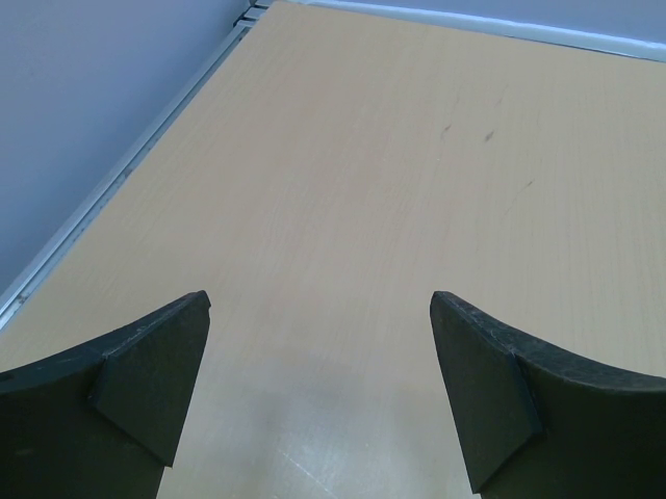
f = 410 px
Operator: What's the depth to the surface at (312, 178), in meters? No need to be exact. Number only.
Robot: 0.30
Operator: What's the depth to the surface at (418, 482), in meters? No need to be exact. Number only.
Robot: 0.19
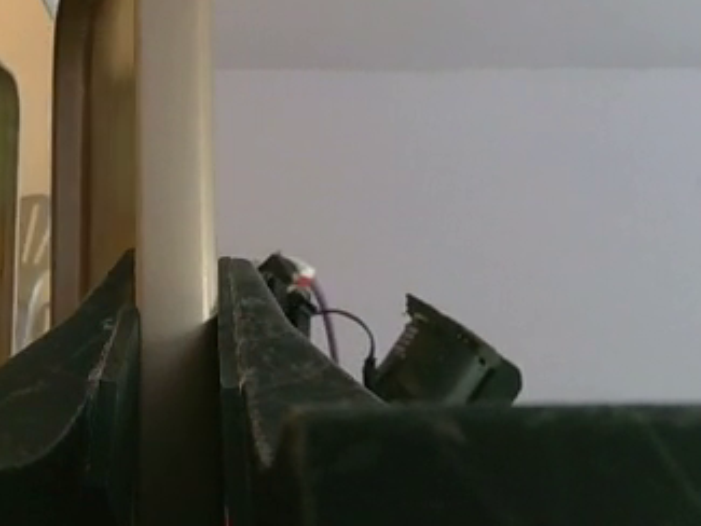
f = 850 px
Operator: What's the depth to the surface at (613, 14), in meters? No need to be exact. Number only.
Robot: 0.78
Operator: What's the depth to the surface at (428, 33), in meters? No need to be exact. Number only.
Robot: 0.81
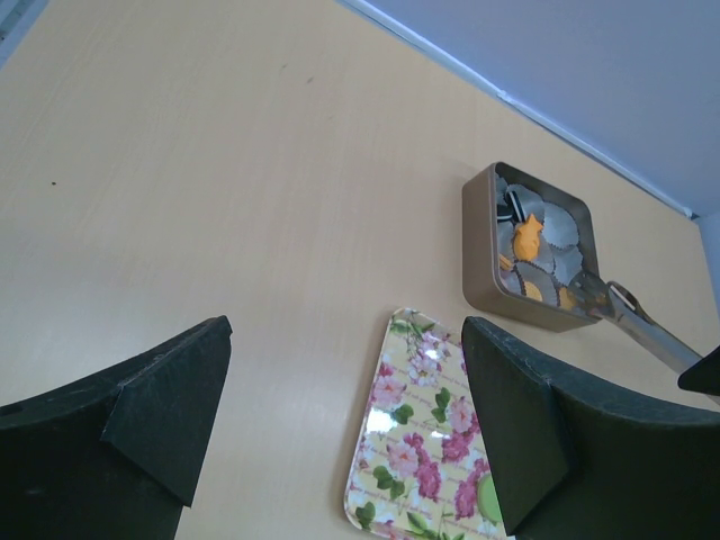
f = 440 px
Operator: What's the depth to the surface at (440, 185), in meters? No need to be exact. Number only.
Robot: 0.56
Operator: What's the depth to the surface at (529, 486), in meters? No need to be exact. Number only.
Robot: 0.09
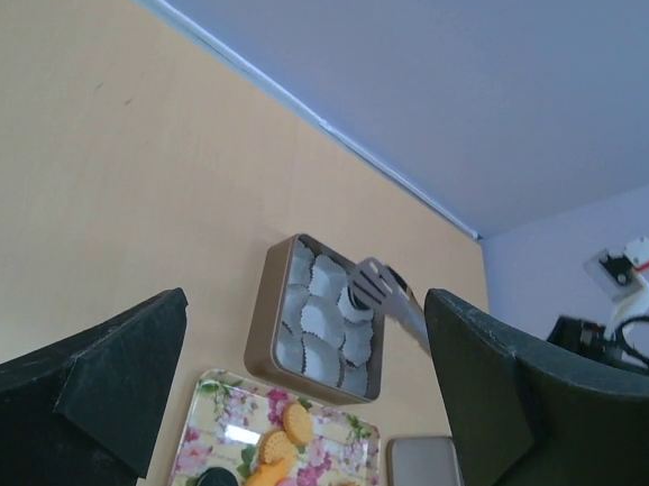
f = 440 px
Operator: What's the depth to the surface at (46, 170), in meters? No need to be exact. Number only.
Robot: 0.43
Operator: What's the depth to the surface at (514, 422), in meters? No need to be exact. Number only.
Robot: 0.08
